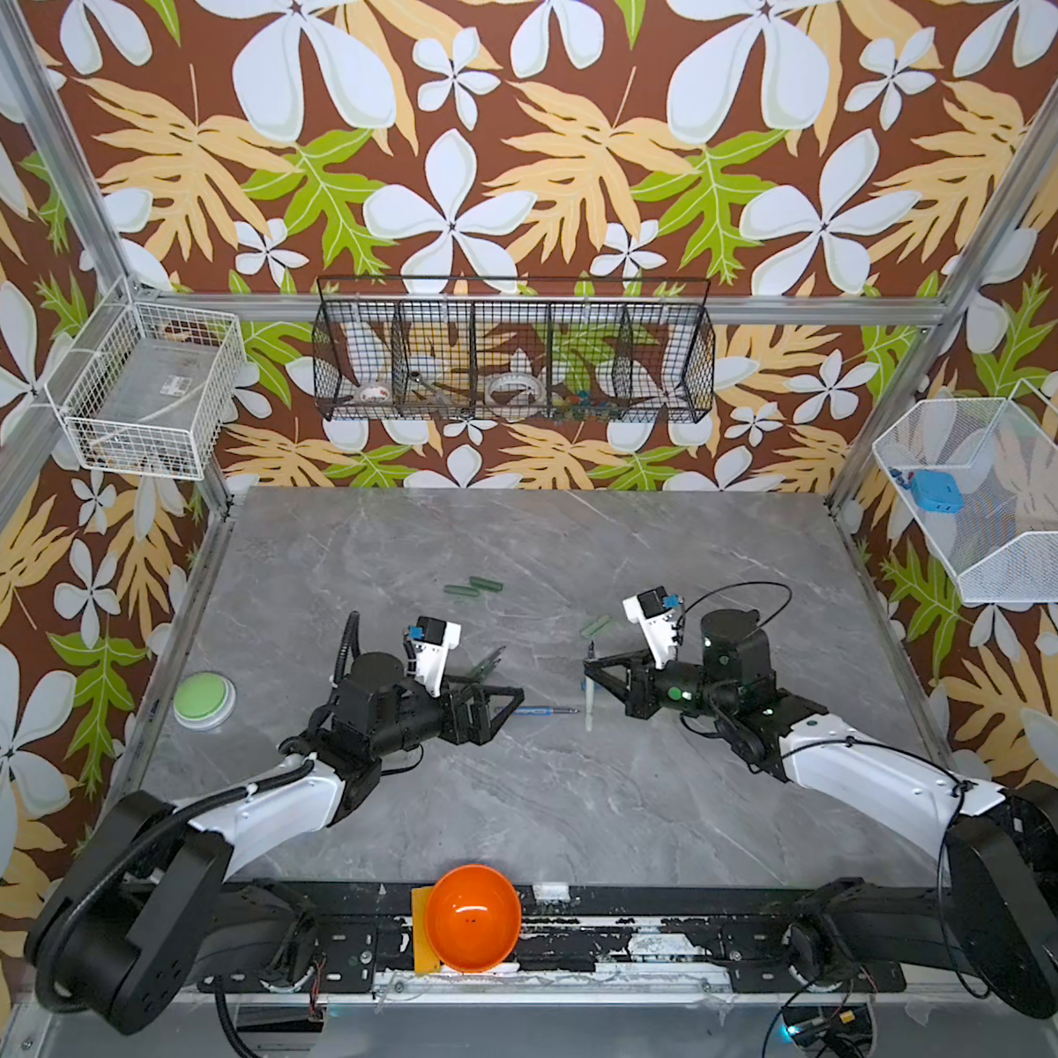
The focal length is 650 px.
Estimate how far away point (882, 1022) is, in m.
0.717
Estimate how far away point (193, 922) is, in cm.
44.1
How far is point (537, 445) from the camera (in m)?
1.170
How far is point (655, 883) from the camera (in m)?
0.825
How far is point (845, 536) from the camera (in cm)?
124.0
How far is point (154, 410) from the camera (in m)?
0.835
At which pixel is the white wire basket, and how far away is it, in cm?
(148, 389), 87.1 cm
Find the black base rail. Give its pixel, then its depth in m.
(720, 936), 0.767 m
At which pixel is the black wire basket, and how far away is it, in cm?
(402, 353), 98.5 cm
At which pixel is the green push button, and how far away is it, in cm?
(203, 700), 95.7 cm
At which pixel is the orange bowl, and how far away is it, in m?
(474, 918), 0.778 m
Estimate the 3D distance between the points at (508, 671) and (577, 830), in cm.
25.4
